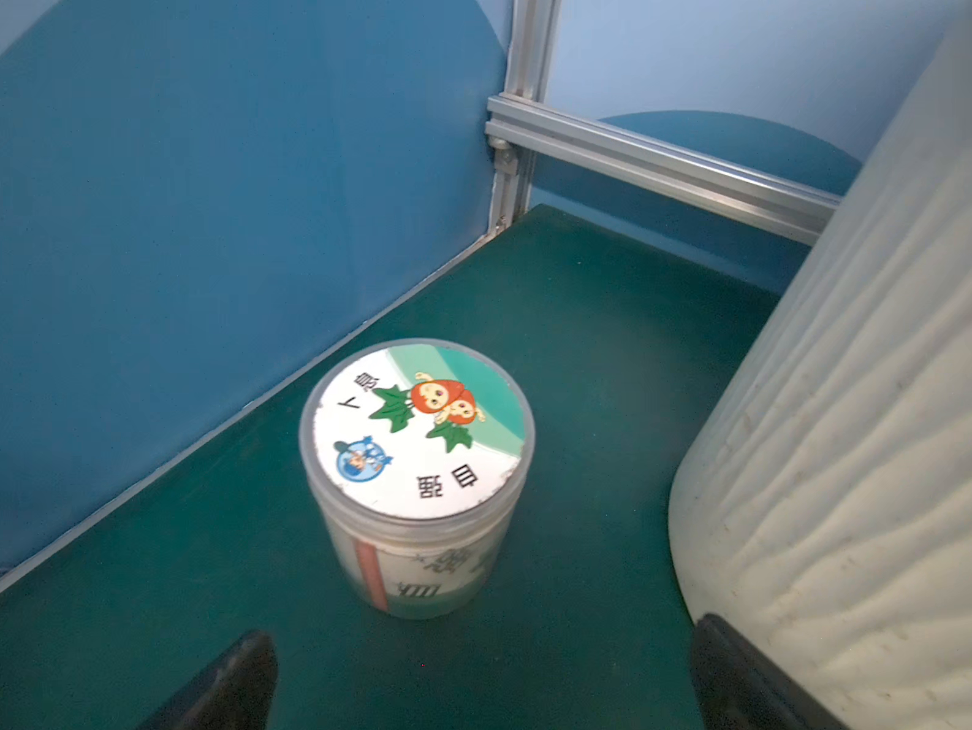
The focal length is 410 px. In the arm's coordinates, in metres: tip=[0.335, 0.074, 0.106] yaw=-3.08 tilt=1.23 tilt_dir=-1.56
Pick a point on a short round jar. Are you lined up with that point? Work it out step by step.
Short round jar: pixel (417, 471)
Where the gripper would land if lowered vertically: (444, 706)
Offset right in the image ≈ -0.018 m
Offset up in the image ≈ 0.046 m
Image right, in the arm's axes = (cos(yaw), sin(yaw)) = (cos(-3.08), sin(-3.08)) = (-0.998, -0.062)
Image up, in the arm's axes = (-sin(yaw), cos(yaw)) = (0.062, -0.998)
Move = offset right * image right + offset up * image up = -0.018 * (-0.998, -0.062) + 0.046 * (0.062, -0.998) = (0.021, -0.045) m
Target = tip + move = (0.335, 0.074) + (0.021, -0.045) = (0.356, 0.029) m
Length of the move = sqrt(0.021^2 + (-0.045)^2) = 0.050 m
Lined up (within 0.02 m)? 0.050 >= 0.02, so no
